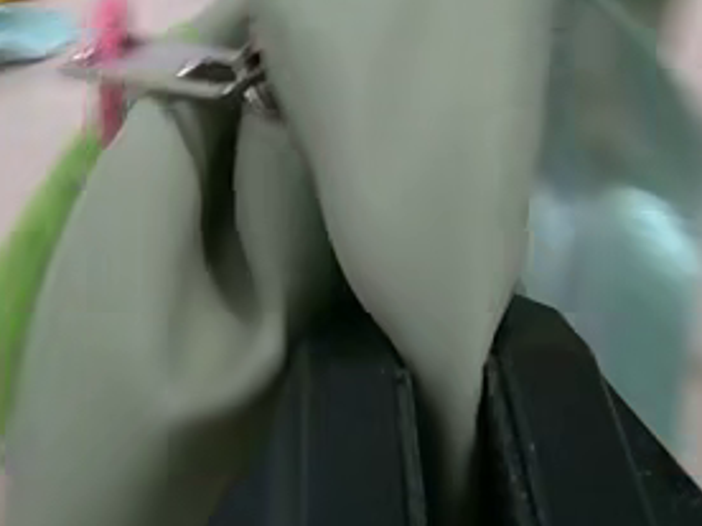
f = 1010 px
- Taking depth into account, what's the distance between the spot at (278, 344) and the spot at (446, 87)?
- I'd say 2.6 centimetres.
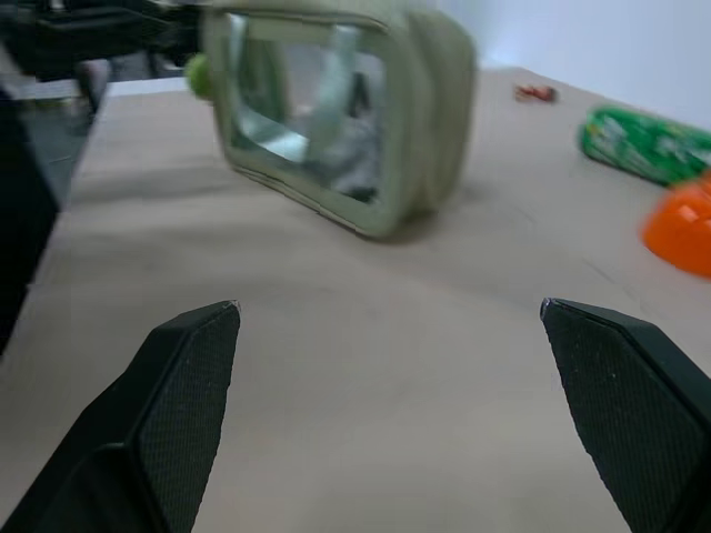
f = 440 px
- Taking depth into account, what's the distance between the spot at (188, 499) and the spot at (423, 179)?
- I'd say 27.6 centimetres.
